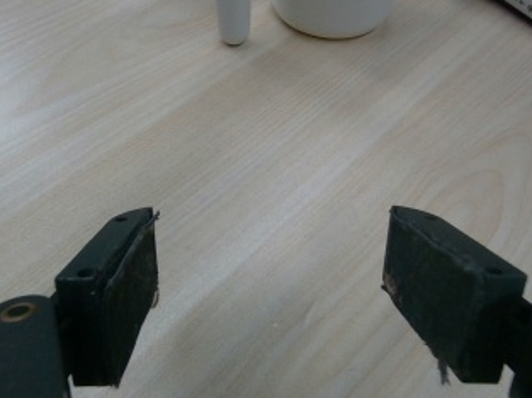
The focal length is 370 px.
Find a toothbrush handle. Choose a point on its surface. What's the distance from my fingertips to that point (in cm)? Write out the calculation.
Where the fingertips would meet: at (276, 225), depth: about 11.2 cm
Toothbrush handle: at (233, 21), depth: about 19.0 cm
Ahead = object depth - fingertip depth = 19.0 - 11.2 = 7.8 cm
Right of the fingertips: about -1.5 cm
Down from the fingertips: about -10.1 cm
Distance = sqrt(ahead^2 + right^2 + down^2) = sqrt(7.8^2 + (-1.5)^2 + (-10.1)^2) = 12.8 cm
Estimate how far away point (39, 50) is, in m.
0.20
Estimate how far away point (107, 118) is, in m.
0.18
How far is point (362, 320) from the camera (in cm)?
12.9
